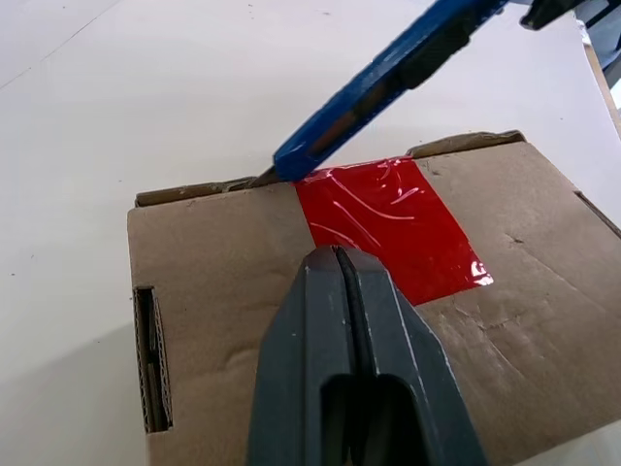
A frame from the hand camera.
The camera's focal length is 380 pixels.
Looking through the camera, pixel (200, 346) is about 9.0 cm away.
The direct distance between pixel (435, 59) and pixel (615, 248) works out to 8.6 cm.
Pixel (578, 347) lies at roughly 9.9 cm from the camera.
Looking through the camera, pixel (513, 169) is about 13.6 cm away.
